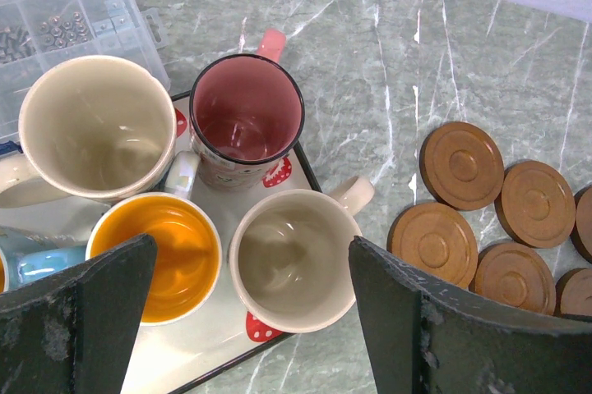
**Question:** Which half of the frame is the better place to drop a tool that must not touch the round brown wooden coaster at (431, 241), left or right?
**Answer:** left

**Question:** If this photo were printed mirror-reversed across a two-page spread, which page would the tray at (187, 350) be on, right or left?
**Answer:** right

